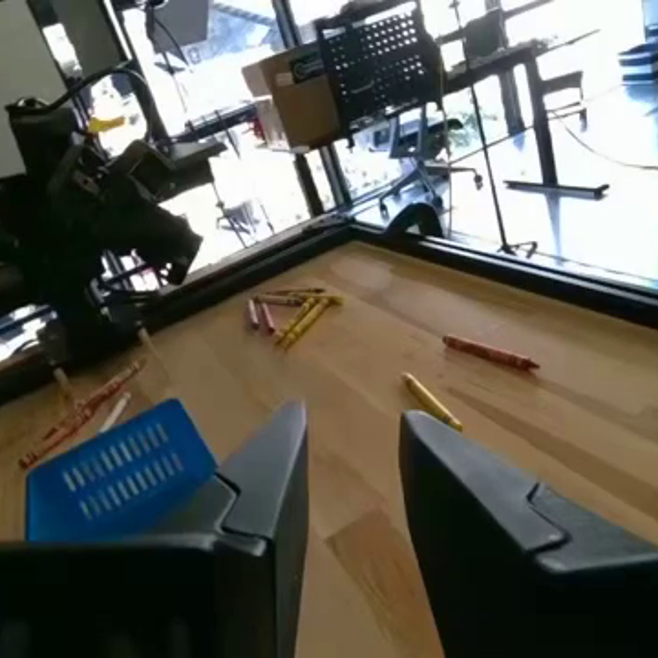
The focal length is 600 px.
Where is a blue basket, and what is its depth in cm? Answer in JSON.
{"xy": [105, 490], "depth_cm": 42.1}
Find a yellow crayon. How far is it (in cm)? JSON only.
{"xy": [413, 386], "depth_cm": 44.9}
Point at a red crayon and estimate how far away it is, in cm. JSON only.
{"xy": [466, 346], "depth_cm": 47.8}
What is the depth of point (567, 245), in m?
2.665
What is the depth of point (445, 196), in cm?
370.3
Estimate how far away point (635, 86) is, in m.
4.751
